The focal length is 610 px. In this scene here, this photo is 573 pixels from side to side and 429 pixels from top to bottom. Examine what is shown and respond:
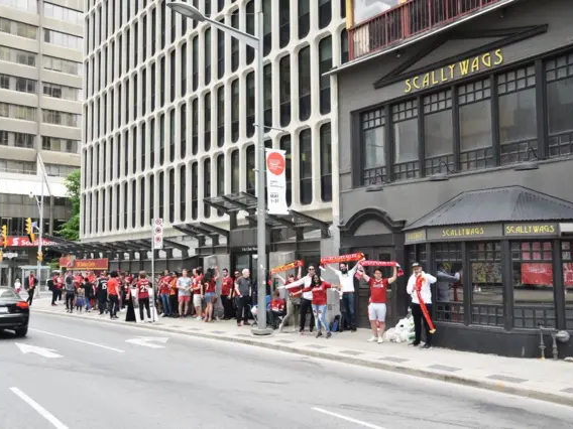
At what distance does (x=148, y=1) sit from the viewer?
118 feet

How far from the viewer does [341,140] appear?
19.1 meters

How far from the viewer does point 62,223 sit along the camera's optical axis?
67.8 meters

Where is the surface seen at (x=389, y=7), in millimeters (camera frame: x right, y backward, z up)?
(2904, -17212, 5824)

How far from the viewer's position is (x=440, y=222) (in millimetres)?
14228

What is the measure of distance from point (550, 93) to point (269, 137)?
12.2 m

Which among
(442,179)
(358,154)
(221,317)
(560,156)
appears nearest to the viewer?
(560,156)

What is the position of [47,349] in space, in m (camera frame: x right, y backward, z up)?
(-5.65, -14.40, -3.21)

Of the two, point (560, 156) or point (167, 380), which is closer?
point (167, 380)

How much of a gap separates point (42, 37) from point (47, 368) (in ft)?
224

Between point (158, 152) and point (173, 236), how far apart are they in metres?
5.54

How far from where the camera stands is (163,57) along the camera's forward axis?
1343 inches

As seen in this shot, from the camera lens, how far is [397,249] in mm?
16823

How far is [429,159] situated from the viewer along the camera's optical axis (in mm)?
16521

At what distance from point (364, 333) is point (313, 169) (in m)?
7.10

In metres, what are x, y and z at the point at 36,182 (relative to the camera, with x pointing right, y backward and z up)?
(-27.86, -67.82, 3.54)

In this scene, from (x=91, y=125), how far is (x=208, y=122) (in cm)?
1781

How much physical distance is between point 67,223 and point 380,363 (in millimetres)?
56977

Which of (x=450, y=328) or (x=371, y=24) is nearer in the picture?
(x=450, y=328)

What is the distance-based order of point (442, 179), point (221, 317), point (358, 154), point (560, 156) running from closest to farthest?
1. point (560, 156)
2. point (442, 179)
3. point (358, 154)
4. point (221, 317)

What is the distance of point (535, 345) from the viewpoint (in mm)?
12317

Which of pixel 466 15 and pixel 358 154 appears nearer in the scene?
pixel 466 15

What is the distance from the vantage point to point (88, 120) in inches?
1752
